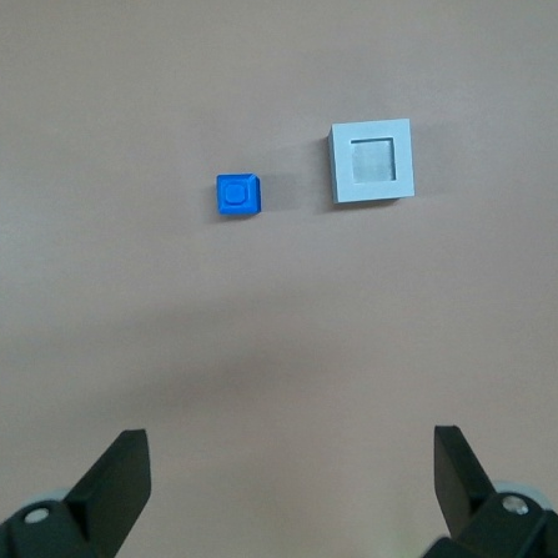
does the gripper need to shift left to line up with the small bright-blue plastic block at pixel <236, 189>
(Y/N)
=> Y.
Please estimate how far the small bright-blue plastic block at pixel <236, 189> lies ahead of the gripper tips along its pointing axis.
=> Around 41.8 cm.
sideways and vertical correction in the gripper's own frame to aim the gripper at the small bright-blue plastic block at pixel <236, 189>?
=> 9.7 cm to the left and 8.2 cm up.
